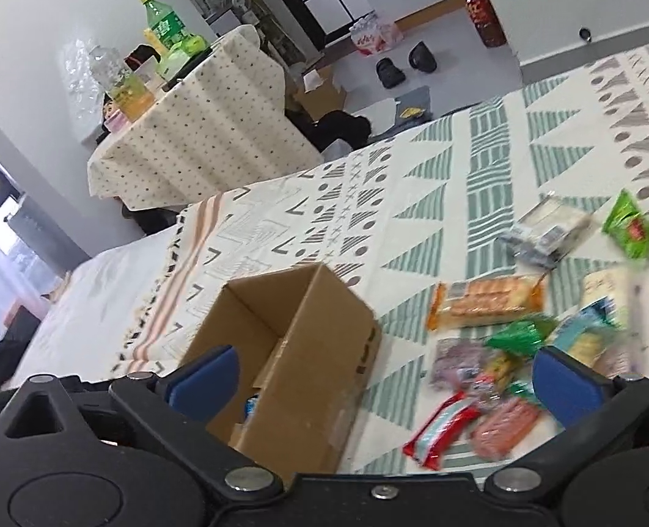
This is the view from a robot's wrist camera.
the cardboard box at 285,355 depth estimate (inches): 13.3
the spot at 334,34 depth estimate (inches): 127.9
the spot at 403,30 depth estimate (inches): 99.9
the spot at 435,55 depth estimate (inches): 80.2
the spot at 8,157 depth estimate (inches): 61.4
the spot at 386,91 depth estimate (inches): 81.3
